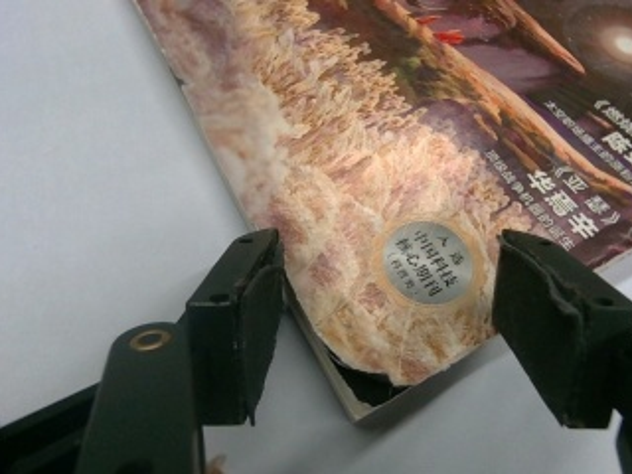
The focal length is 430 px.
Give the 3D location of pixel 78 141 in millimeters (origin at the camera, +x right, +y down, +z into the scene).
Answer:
(-72, -29, 135)

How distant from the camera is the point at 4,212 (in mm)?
123

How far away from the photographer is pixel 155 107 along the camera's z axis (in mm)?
143

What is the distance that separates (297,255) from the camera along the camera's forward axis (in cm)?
10.0

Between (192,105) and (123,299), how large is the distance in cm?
6.1

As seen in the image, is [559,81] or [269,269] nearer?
[269,269]

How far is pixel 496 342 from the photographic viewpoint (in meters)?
0.093

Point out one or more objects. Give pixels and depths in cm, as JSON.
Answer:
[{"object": "round silver sticker", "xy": [427, 263], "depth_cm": 9.8}, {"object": "magazine", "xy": [403, 119], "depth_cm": 12.5}]

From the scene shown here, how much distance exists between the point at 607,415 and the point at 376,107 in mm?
96

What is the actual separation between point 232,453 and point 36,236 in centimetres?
7.8

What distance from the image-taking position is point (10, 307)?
111 millimetres

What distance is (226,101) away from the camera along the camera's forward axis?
129 millimetres

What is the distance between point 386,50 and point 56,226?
0.379 ft

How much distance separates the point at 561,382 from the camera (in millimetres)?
68

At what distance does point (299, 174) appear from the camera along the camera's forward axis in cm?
11.2

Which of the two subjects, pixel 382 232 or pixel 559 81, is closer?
pixel 382 232

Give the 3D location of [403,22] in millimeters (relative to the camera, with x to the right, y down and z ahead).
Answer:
(33, -79, 156)

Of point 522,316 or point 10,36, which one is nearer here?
point 522,316
